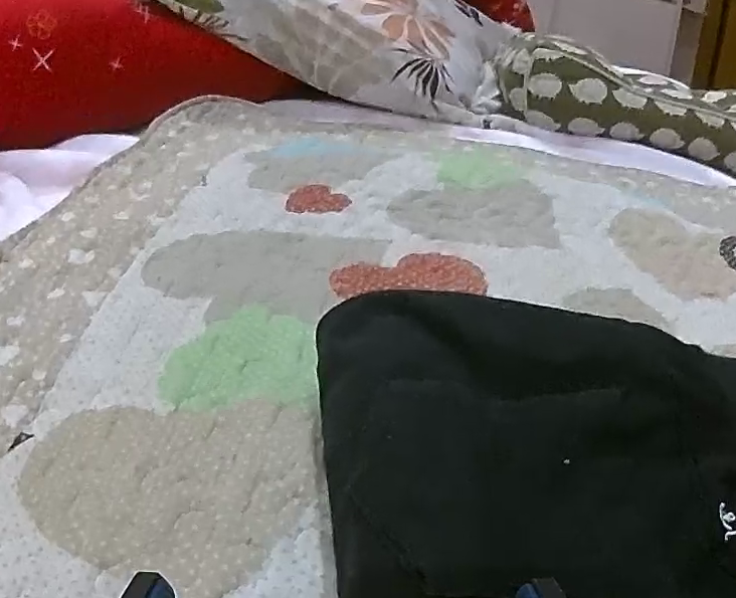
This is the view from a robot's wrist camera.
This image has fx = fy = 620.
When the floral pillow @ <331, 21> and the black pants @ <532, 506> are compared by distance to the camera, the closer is the black pants.
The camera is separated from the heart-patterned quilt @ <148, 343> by 301mm.
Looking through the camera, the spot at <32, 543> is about 191mm away.
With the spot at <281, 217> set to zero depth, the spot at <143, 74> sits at 175mm.
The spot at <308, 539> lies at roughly 205mm from the camera.
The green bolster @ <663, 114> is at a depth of 654mm.
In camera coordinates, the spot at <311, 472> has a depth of 232mm.
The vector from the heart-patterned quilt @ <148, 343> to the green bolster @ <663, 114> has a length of 628mm.
